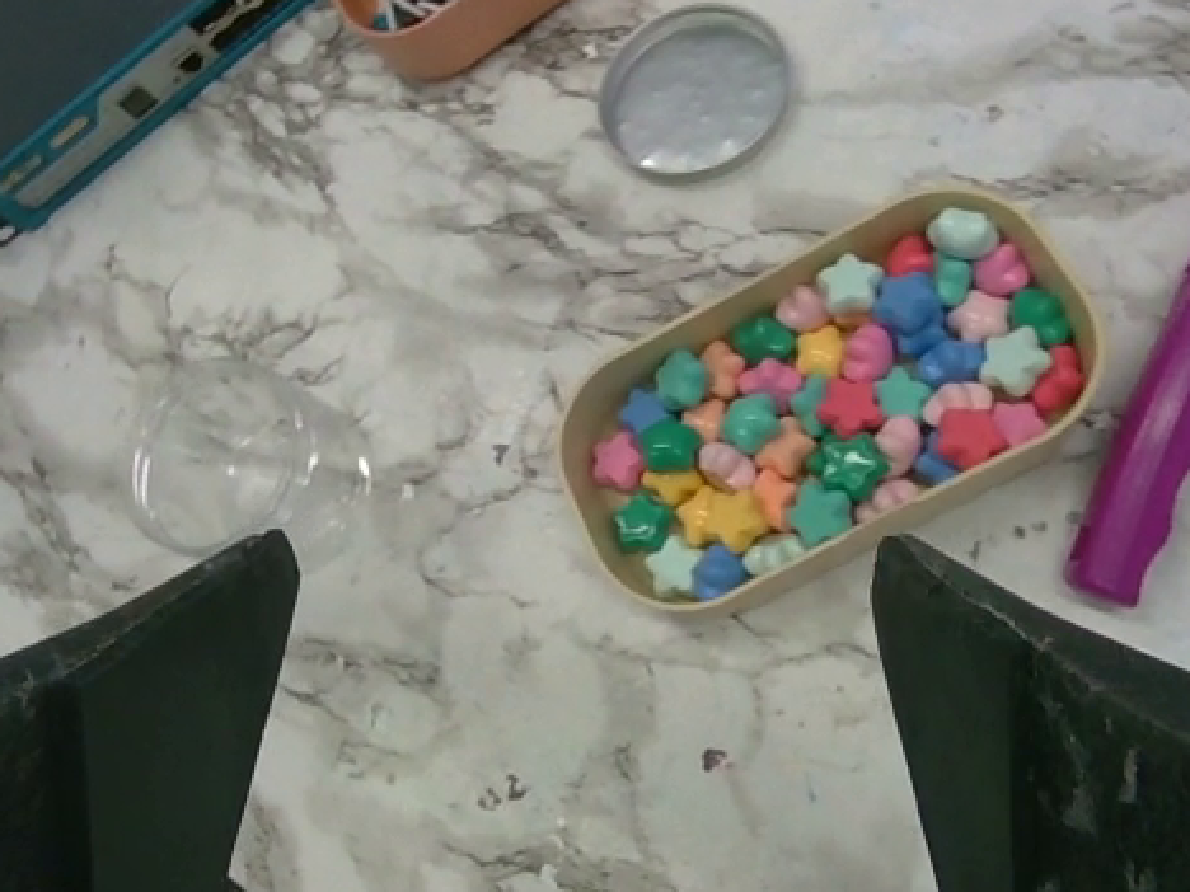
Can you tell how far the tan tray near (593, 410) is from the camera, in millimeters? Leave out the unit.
388
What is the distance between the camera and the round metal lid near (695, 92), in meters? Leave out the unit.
0.445
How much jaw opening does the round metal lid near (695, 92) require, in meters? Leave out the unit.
0.086
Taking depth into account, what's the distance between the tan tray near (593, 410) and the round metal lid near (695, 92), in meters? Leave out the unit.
0.160
